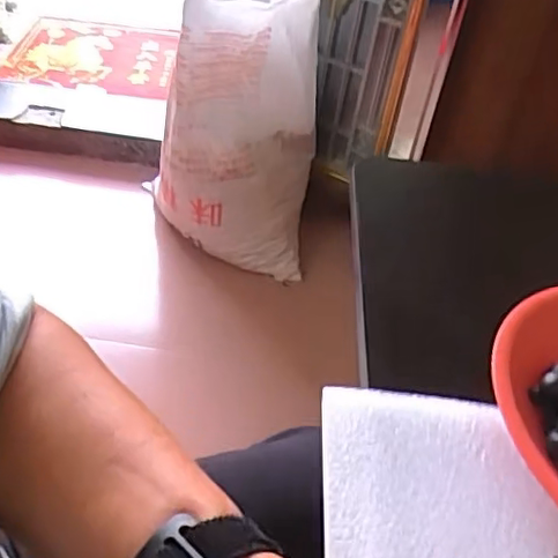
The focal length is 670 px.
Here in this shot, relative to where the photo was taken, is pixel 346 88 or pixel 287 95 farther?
pixel 346 88

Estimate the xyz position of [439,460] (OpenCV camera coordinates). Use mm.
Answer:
(77, 86, 344)

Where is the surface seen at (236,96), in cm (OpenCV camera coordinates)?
(-8.0, -34.1, 121.3)

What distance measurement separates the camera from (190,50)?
1128 mm

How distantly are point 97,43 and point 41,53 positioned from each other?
18.8cm

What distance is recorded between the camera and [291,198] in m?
1.390

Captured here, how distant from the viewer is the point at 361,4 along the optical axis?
128.5 cm

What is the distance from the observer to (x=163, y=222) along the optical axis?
1.527 metres

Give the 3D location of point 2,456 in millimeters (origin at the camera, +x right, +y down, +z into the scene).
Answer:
(-124, 78, 310)

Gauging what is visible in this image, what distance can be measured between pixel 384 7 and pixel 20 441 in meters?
1.165

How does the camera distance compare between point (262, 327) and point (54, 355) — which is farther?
point (262, 327)

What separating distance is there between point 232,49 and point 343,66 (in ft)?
0.965

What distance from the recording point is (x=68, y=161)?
170.7cm

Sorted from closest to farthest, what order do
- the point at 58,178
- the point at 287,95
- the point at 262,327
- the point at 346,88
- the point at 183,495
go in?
the point at 183,495 < the point at 287,95 < the point at 346,88 < the point at 262,327 < the point at 58,178

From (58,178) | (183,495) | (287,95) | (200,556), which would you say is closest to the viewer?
(200,556)

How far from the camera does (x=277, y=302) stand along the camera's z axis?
1.525 metres

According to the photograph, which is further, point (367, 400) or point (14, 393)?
point (367, 400)

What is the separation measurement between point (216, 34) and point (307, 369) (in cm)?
79.1

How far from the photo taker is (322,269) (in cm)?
147.9

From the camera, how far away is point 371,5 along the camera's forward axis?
1.266 meters

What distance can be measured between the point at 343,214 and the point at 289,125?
23.1cm

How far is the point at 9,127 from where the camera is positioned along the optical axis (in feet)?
5.421

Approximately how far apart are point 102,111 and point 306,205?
27.30 inches
